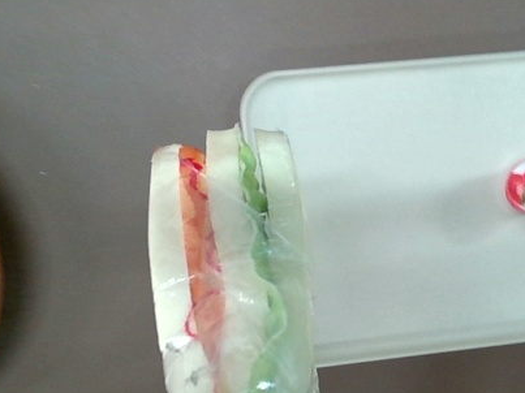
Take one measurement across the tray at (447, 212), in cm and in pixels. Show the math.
Physical span ≈ 26.6 cm
Edges: (452, 58), (476, 347)
Span in pixels = √((476 - 452)² + (347 - 58)²) = 290 px
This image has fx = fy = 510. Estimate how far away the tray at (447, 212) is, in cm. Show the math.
Depth = focal length · physical span / span in pixels = 510 · 26.6 / 290 = 46.8 cm
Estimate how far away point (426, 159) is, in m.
0.440
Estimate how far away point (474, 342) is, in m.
0.476
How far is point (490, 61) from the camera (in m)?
0.429
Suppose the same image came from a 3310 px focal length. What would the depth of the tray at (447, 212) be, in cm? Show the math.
Depth = focal length · physical span / span in pixels = 3310 · 26.6 / 290 = 303.6 cm
